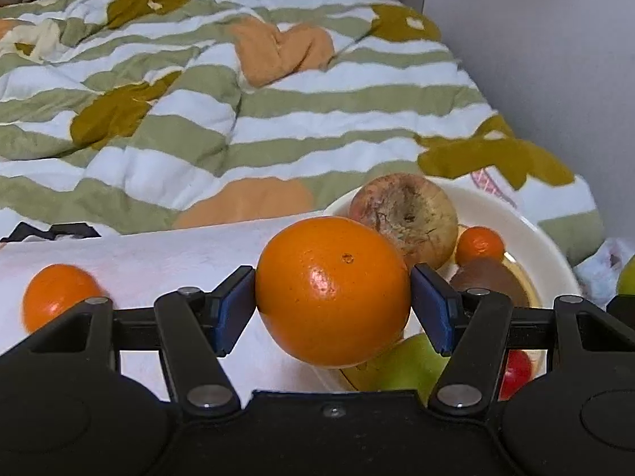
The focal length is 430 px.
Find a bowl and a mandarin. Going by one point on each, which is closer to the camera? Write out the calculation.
Bowl: at (533, 249), depth ≈ 29.6 cm
Mandarin: at (331, 285), depth ≈ 12.8 cm
Comparison: 12.8 < 29.6
Closer to the camera: mandarin
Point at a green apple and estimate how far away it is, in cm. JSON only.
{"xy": [409, 365], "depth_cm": 20.3}
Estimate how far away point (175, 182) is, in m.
0.54
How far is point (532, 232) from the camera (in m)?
0.30
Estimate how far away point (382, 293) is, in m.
0.13
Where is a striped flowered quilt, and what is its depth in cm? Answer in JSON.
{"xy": [113, 106], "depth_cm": 61.5}
